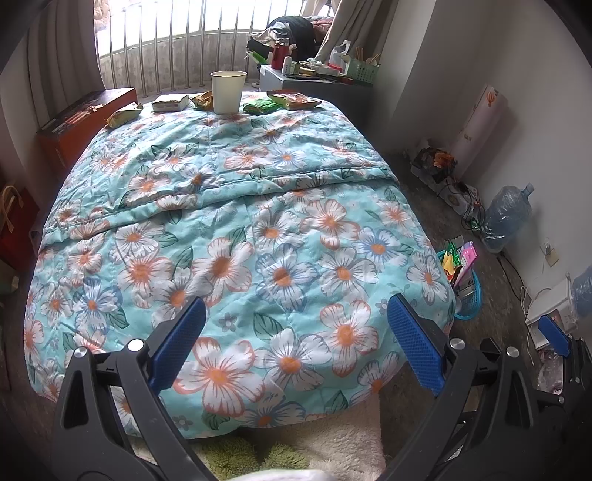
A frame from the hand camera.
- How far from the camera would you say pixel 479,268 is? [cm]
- Close to 95.0 cm.
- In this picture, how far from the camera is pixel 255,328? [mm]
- About 191 mm.
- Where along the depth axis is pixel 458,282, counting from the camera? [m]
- 0.531 m from the camera.
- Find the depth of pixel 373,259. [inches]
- Roughly 9.9 in.
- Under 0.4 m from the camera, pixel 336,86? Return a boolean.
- False
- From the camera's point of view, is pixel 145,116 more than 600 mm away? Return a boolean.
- False
